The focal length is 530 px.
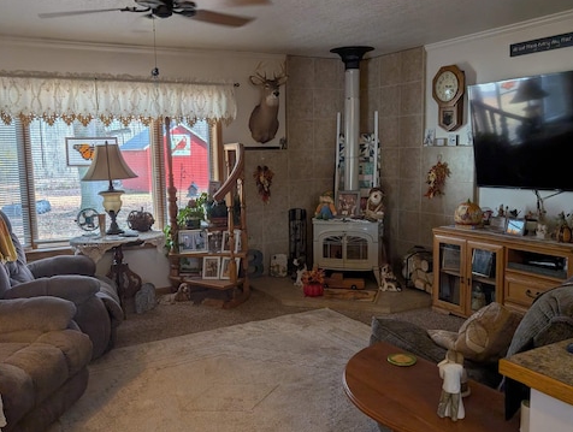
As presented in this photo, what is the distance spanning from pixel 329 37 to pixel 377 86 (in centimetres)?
119

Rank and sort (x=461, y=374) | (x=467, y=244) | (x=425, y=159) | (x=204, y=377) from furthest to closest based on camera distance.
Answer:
(x=425, y=159) → (x=467, y=244) → (x=204, y=377) → (x=461, y=374)

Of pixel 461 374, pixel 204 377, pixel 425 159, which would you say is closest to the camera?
pixel 461 374

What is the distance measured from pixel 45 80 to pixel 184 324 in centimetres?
236

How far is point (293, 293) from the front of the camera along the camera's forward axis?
198 inches

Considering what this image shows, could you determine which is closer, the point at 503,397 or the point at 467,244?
the point at 503,397

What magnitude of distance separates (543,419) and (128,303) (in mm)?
3966

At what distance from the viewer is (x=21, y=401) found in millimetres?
2248

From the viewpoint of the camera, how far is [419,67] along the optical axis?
17.1 ft

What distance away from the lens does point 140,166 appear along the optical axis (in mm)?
5025

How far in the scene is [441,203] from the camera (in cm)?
513

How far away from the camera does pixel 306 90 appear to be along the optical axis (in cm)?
568

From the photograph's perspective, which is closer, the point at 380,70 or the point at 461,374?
the point at 461,374

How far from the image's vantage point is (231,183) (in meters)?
4.62

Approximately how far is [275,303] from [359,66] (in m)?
2.63

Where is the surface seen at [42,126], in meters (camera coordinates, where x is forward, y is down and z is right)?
(4.54, -0.78, -2.14)

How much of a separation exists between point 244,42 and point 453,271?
2.73 m

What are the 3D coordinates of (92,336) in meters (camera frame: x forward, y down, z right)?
(3.38, 0.79, -1.27)

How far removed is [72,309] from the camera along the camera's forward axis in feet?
9.68

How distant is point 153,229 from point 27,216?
44.6 inches

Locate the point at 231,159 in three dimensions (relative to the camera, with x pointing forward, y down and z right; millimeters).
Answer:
(5063, -543, -530)

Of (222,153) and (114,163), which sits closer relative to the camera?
(114,163)

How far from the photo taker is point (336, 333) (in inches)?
158
